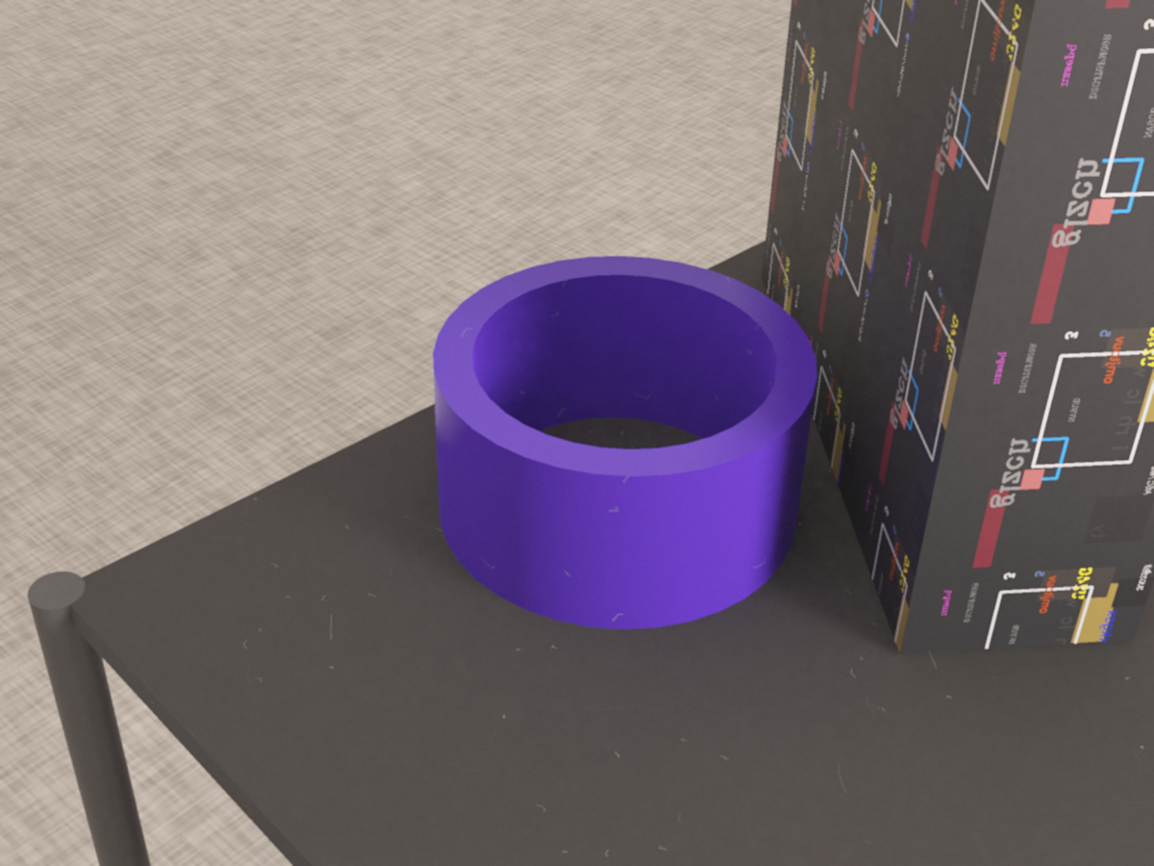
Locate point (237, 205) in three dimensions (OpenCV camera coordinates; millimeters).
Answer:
(-255, -171, 1169)

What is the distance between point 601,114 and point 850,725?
3.296 feet

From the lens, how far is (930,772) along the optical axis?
346 mm

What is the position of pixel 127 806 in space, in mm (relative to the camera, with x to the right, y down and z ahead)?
(-125, 104, 432)

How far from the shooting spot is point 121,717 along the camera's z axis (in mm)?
766

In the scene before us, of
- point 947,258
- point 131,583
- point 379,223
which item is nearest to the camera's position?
point 947,258

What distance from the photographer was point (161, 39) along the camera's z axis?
140.3 cm

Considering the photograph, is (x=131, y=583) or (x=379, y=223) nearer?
(x=131, y=583)

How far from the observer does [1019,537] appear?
35.4 centimetres

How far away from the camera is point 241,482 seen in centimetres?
91.2

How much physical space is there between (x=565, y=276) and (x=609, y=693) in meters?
0.116

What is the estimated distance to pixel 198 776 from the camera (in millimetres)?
738

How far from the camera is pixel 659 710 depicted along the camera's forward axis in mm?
359

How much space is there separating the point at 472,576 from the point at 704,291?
97mm

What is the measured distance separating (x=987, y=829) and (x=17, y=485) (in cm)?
70.7

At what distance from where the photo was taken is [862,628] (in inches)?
15.03

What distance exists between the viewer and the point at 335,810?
0.334 metres

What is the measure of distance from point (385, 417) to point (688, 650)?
61.1 centimetres

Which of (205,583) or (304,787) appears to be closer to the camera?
(304,787)

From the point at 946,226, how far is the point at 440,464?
0.458 ft

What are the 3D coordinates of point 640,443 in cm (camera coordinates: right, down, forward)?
(1.8, 0.3, 43.9)

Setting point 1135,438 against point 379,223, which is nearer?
point 1135,438

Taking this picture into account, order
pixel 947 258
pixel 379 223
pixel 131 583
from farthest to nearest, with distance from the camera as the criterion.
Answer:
pixel 379 223, pixel 131 583, pixel 947 258
